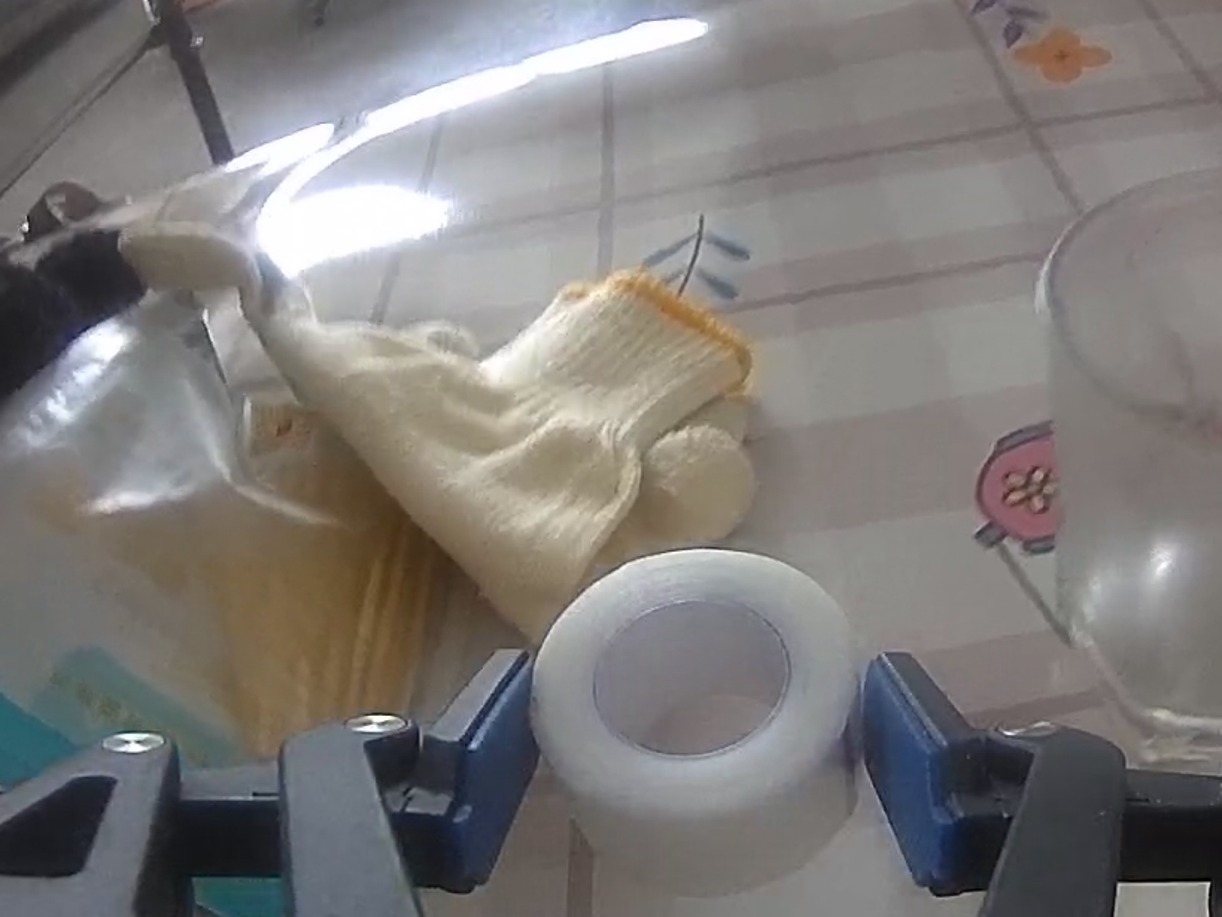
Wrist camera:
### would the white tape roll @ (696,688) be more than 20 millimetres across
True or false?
True.

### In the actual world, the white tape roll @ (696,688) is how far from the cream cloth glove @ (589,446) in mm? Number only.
99

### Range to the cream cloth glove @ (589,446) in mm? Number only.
231

